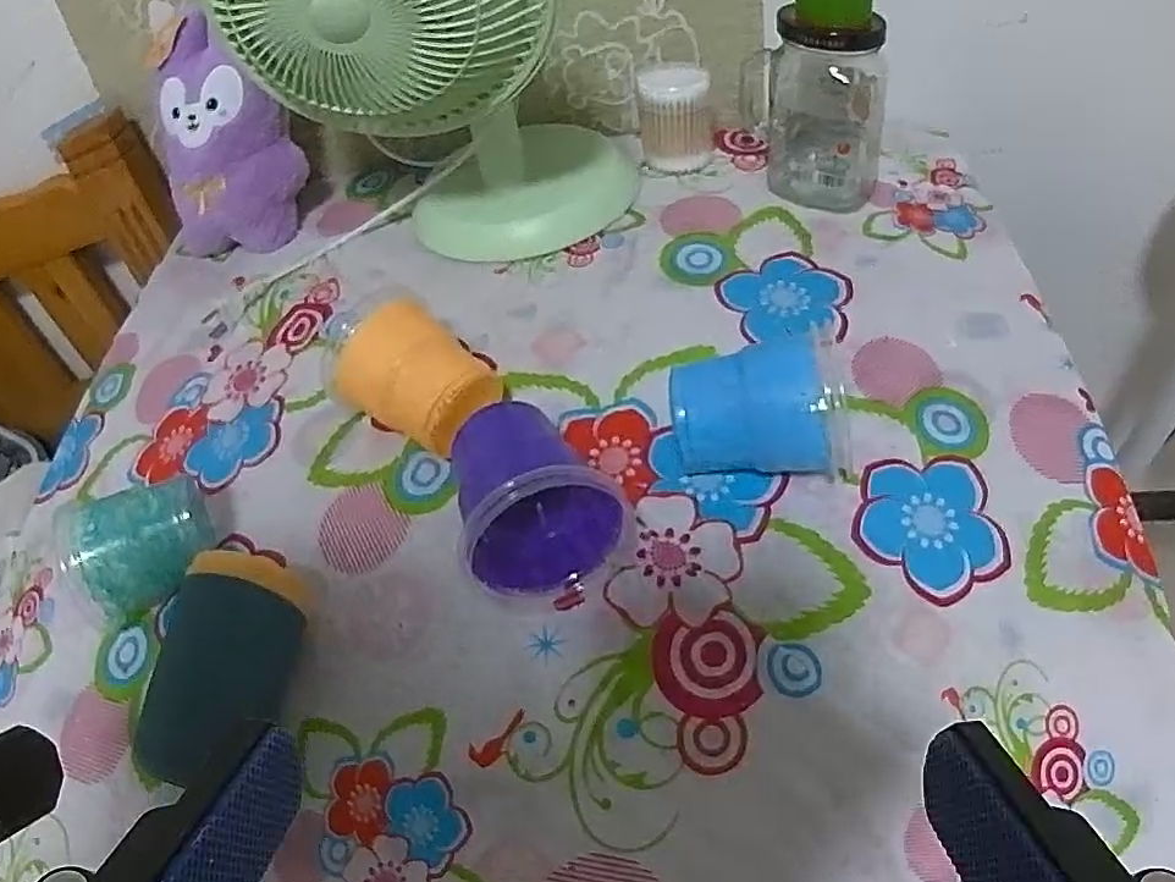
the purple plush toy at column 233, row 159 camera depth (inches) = 19.4
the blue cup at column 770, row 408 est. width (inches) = 3.1
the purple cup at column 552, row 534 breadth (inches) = 3.5
